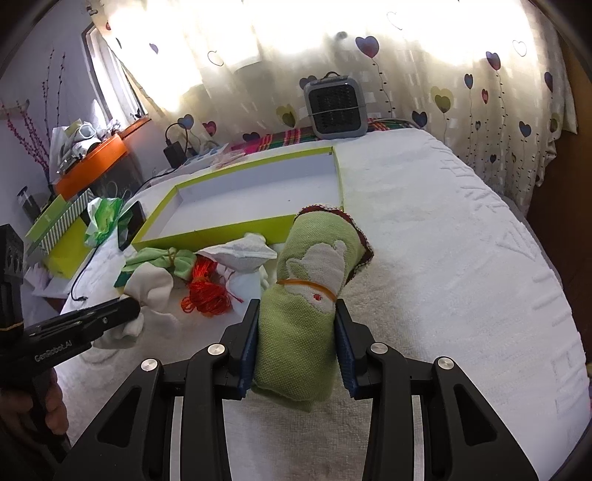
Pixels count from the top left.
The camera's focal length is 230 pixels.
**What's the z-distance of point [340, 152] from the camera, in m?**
0.346 m

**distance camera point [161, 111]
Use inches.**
18.9 in

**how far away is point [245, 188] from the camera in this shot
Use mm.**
328 mm

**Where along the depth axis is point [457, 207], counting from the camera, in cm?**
20.0 cm

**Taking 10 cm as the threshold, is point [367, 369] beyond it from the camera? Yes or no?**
no

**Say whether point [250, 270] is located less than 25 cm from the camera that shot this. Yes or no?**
yes

